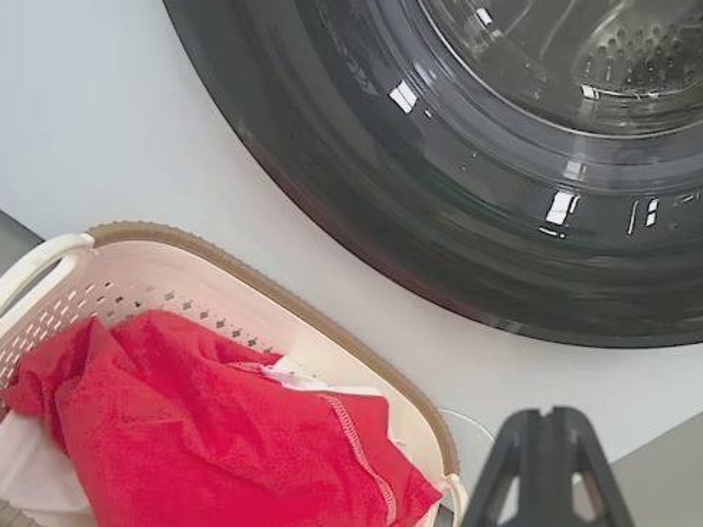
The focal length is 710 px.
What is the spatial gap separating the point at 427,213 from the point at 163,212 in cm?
19.5

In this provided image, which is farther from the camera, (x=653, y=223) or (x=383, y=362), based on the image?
(x=383, y=362)

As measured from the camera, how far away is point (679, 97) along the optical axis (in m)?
0.377

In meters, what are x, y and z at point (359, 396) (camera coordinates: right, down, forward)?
(0.007, 0.087, 0.465)

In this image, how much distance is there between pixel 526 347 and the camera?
0.488 meters

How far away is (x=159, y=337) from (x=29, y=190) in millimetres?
154

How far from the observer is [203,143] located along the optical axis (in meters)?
0.480

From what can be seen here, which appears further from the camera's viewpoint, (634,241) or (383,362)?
(383,362)

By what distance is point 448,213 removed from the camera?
16.26 inches

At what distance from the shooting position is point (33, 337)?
18.32 inches

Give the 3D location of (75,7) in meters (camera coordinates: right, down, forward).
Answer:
(-0.147, -0.142, 0.455)

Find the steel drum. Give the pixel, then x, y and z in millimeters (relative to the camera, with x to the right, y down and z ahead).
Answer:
(654, 42), at (168, -127, 372)

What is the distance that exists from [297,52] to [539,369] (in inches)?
10.47

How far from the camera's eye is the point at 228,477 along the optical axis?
0.431 metres

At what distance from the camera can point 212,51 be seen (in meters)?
0.404

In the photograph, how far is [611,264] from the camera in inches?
15.61

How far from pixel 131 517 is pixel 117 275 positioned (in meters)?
0.146
